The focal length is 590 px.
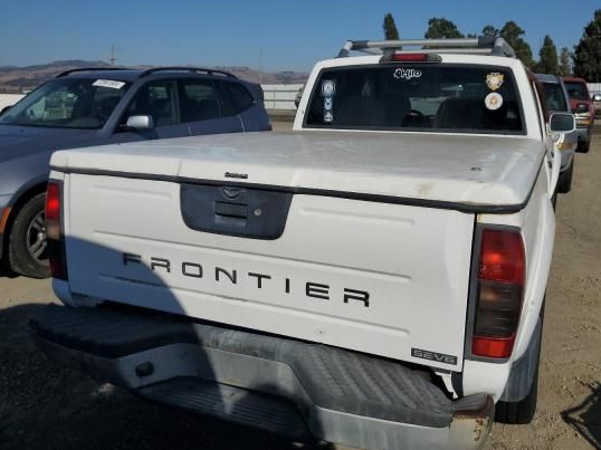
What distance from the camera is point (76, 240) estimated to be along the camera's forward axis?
274cm

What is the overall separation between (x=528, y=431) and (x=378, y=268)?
62.7 inches

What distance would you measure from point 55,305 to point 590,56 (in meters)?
58.2

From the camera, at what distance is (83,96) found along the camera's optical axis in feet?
20.1

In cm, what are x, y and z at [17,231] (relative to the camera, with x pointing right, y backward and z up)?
(-236, -495, -6)

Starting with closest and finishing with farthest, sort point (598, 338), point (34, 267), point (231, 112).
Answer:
point (598, 338) < point (34, 267) < point (231, 112)

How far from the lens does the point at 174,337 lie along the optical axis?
2487mm

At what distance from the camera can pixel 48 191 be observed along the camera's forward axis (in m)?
2.77

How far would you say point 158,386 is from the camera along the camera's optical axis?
2.47 m

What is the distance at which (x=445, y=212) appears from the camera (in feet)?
6.47

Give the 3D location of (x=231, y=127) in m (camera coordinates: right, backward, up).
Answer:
(-0.86, -7.32, 1.21)

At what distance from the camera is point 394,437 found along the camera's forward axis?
203 cm

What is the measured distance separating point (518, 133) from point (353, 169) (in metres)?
2.23

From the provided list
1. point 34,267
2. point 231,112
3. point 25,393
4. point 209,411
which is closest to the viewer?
point 209,411

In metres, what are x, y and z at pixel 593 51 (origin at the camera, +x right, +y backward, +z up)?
(26.21, -51.71, 15.48)

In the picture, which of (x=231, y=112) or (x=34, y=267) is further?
(x=231, y=112)

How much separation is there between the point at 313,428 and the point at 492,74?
301cm

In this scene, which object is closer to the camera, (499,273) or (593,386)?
(499,273)

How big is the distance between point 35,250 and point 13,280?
0.31 m

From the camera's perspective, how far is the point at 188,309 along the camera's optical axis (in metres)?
2.57

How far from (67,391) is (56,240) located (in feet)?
3.66

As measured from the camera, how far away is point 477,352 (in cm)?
206
